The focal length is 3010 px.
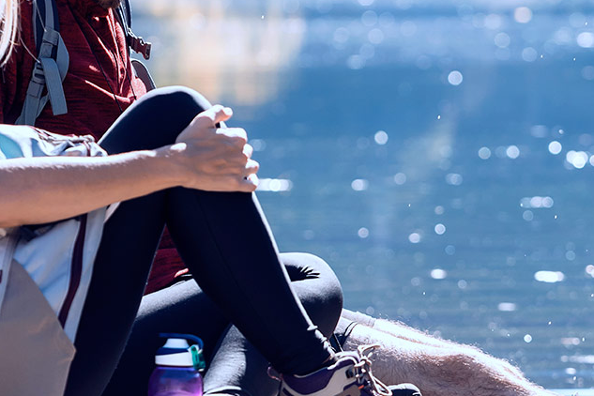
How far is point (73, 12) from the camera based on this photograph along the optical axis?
7.50m

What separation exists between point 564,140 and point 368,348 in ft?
76.7

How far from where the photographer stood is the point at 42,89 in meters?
7.13

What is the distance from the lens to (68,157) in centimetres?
573

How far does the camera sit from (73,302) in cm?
571

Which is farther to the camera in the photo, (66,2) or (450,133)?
(450,133)

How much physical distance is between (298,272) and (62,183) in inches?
50.8

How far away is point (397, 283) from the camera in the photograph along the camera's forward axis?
16.6 meters

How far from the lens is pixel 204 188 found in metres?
5.90

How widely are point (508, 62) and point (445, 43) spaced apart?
32.6ft

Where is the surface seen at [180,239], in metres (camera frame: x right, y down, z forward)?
(-0.24, 0.08, 6.09)

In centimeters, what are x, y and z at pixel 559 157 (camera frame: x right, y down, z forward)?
(242, -38, 2779)

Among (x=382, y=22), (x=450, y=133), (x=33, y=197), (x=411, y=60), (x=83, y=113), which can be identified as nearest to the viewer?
(x=33, y=197)

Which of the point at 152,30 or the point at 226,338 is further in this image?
the point at 152,30

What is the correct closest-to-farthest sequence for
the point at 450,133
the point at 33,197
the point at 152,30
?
1. the point at 33,197
2. the point at 450,133
3. the point at 152,30

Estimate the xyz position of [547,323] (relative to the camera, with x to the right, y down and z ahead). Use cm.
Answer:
(120, 60, 1451)

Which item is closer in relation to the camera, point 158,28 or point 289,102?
point 289,102

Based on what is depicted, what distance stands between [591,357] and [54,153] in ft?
24.6

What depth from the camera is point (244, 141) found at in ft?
19.8

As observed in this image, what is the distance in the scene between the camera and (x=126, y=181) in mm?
5701

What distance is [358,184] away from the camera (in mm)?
24255

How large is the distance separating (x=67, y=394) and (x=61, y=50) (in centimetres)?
146

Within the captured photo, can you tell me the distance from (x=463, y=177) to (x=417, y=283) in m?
8.84
